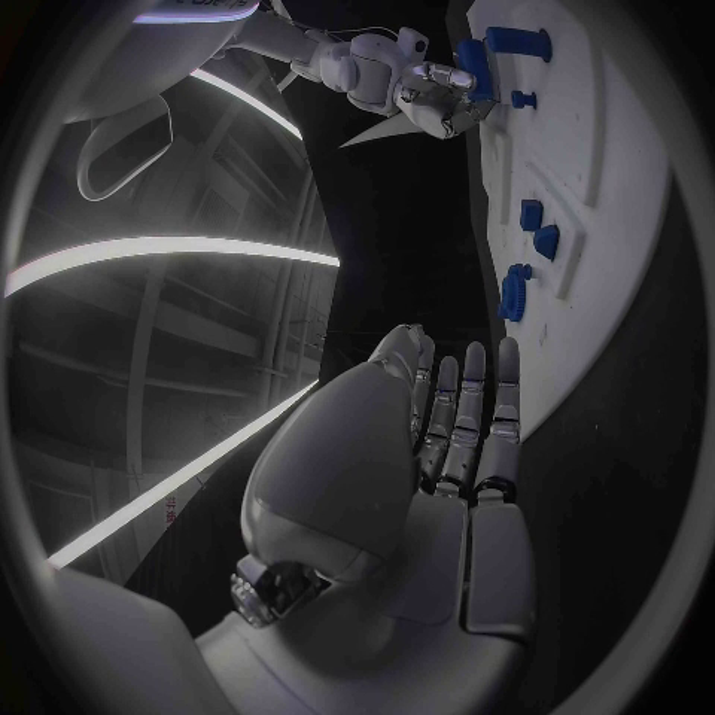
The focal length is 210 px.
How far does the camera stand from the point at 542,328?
0.116 m

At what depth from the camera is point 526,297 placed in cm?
14.5

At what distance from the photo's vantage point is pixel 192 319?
1.525 meters

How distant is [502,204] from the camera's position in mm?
167
